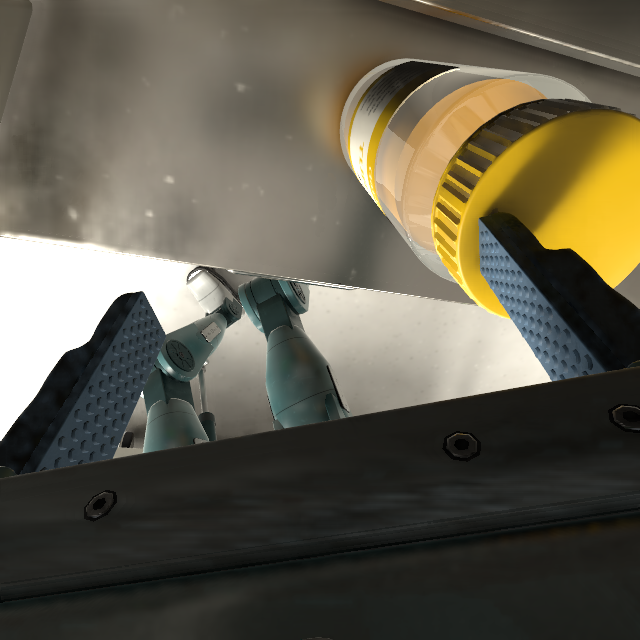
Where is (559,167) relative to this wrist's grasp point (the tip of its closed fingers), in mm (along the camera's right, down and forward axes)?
(75, -32, -16)

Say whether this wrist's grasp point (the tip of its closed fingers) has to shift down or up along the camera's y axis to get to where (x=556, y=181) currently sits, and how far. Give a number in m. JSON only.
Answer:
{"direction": "up", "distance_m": 0.029}

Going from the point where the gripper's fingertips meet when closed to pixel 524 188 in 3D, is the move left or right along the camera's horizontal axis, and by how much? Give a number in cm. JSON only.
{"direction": "right", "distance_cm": 6.5}

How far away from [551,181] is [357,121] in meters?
0.146

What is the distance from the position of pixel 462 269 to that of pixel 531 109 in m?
0.054

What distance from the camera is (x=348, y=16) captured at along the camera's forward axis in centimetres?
27.8

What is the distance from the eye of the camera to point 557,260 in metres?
0.110

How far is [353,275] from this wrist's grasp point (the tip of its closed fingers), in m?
0.223

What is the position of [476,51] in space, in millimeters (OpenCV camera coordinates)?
(102, -176, 297)

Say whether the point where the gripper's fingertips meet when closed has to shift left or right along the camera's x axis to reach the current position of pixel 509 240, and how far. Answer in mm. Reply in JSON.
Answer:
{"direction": "right", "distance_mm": 55}

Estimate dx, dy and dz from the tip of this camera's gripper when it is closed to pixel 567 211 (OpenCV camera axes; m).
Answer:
(0.081, -0.021, -0.008)

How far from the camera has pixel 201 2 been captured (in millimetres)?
265

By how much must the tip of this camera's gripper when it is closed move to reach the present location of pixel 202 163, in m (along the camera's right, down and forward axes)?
(-0.078, -0.094, 0.160)

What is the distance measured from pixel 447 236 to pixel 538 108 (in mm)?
46

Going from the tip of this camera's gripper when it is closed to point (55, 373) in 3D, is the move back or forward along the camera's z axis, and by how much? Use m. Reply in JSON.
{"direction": "back", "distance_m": 0.032}

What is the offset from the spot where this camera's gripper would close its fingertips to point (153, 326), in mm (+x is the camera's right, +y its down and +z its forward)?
(-53, 15, 2)

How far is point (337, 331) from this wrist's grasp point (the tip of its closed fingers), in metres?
1.340

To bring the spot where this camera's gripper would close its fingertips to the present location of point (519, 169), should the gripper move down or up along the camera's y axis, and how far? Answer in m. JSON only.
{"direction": "up", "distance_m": 0.031}

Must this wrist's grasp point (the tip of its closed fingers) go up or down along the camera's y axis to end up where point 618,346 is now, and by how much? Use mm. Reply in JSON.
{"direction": "down", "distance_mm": 18}

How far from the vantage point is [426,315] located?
1501 millimetres
